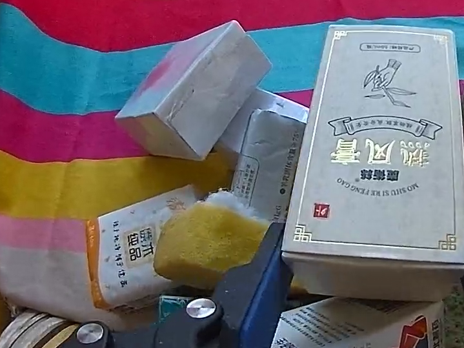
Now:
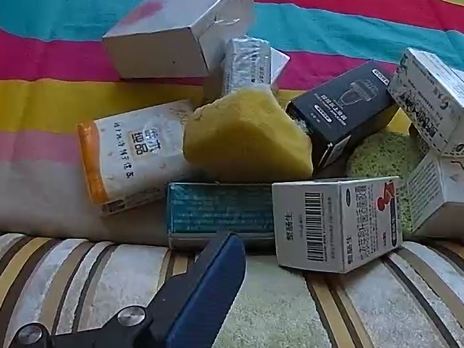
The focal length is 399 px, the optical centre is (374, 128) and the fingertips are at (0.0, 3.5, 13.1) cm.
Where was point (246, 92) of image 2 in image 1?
[199, 212]
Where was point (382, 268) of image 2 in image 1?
out of view
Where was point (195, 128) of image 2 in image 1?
[159, 250]
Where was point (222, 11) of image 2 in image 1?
[202, 76]
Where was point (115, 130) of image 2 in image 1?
[114, 230]
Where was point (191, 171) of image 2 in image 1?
[177, 285]
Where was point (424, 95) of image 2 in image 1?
out of view
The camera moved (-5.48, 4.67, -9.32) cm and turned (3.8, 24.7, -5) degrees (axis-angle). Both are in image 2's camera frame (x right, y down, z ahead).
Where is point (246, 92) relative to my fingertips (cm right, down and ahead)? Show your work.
Match in image 1: (199, 212)
Lens distortion: significant, but it mostly cancels in the depth
With the camera's turn undone = (199, 212) rotated by (-3.8, -24.7, 5) degrees = (-95, 247)
Shift in x = -95 - 246 = -341 px
Pixels from centre = -95 - 374 = -469 px
Depth = (focal length * move right - pixels from centre * move ahead) / shift = (399 * (-5.48) - (-469) * (-9.32)) / (-341) = (-2186.52 - 4371.08) / (-341) = -6557.6 / (-341) = 19.2 cm
Right of the camera ≈ -6.4 cm
Down from the camera ≈ -1.8 cm
From the fingertips = (right, down, depth) - fingertips = (-6.4, -1.8, 19.2) - (0.0, 3.5, 13.1) = (-6.4, -5.3, 6.1) cm
If I closed now, would that point be between the fingertips? no
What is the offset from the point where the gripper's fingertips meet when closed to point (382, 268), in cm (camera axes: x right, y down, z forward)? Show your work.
Match in image 1: out of view, so can't triangulate
Estimated depth ≈ 19.2 cm
Right of the camera ≈ 0.4 cm
Down from the camera ≈ 7.0 cm
From the fingertips = (right, down, depth) - fingertips = (0.4, 7.0, 19.2) - (0.0, 3.5, 13.1) = (0.4, 3.5, 6.1) cm
If I closed now, would that point be between the fingertips? no
